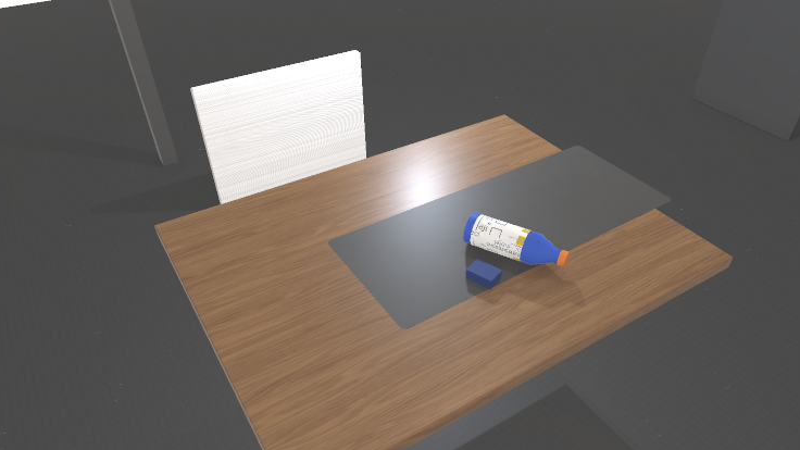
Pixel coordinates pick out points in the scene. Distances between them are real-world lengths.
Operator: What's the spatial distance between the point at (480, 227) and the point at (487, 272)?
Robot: ~95 mm
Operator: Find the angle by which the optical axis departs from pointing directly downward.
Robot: ~53°
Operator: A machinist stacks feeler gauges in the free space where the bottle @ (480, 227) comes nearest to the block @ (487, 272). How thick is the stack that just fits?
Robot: ~37 mm
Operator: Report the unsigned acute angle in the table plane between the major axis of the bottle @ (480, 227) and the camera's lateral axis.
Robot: ~31°
